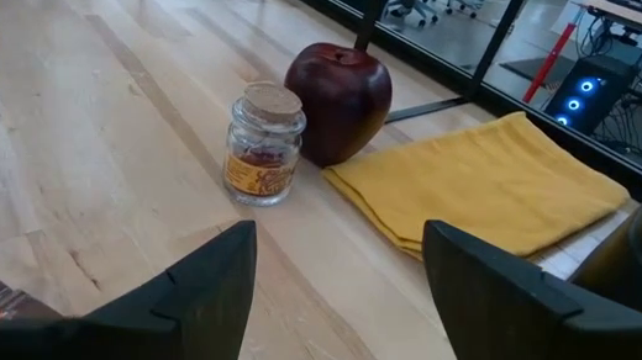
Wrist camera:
Suppose the left side of the image were blacked out. Would the part of the yellow cloth at <488, 178> be hidden?
[A] no
[B] yes
Answer: A
Pushed sideways the short way to the frame's border, which border does the yellow cloth at <488, 178> hit, left or right?
[A] left
[B] right
Answer: B
